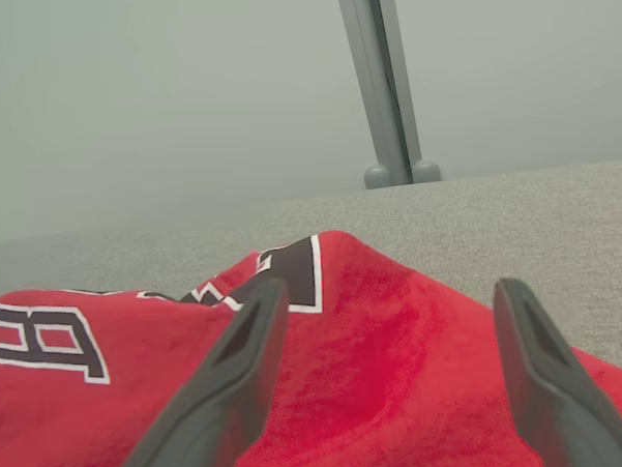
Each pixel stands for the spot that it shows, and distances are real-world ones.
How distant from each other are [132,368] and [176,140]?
0.66 metres

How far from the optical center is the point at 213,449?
0.07 meters

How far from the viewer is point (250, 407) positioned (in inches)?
3.26

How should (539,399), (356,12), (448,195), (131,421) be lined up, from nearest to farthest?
(539,399) → (131,421) → (448,195) → (356,12)

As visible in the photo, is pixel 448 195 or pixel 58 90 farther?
pixel 58 90

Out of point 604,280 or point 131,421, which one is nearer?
point 131,421

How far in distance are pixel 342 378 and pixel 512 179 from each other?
25.8 cm

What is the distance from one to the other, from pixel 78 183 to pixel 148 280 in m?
0.61

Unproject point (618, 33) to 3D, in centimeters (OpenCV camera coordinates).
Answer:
(35.9, -23.6, 56.1)

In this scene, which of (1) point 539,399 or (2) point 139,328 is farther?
(2) point 139,328

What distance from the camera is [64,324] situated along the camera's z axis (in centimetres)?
20.0

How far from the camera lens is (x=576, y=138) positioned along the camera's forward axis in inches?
25.27

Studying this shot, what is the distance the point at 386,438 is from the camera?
160 mm

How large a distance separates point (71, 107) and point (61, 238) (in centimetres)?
38.9

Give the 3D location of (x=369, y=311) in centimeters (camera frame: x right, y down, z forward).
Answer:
(2.1, 2.8, 18.4)

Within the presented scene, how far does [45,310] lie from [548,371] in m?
0.19

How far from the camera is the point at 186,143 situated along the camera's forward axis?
2.648ft

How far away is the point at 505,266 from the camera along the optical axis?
270mm

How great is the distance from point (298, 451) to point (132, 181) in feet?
2.53

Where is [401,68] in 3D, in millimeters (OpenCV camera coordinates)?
(116, -214, 660)

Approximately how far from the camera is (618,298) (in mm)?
225

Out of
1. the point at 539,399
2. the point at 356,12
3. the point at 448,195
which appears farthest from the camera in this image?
the point at 356,12

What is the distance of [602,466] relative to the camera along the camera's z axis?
0.201 ft
